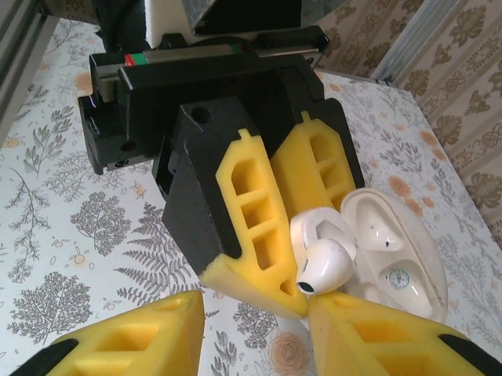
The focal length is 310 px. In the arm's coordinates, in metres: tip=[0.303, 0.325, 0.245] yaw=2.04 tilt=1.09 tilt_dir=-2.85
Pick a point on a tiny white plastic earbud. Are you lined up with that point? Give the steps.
Tiny white plastic earbud: at (326, 268)
Going straight down, the gripper lands at: (257, 304)
Error right in the image ~ 0.015 m
Error up in the image ~ 0.006 m
Image right, in the arm's axes = (cos(yaw), sin(yaw)) = (cos(2.04), sin(2.04)) = (-0.452, 0.892)
Image up, in the arm's axes = (-sin(yaw), cos(yaw)) = (-0.892, -0.452)
Move = error right * image right + error up * image up = 0.015 * (-0.452, 0.892) + 0.006 * (-0.892, -0.452) = (-0.012, 0.011) m
New position = tip + move = (0.303, 0.325) + (-0.012, 0.011) = (0.291, 0.336) m
Distance to move = sqrt((-0.012)**2 + 0.011**2) = 0.016 m
Lined up (within 0.02 m)? 0.016 < 0.02, so yes
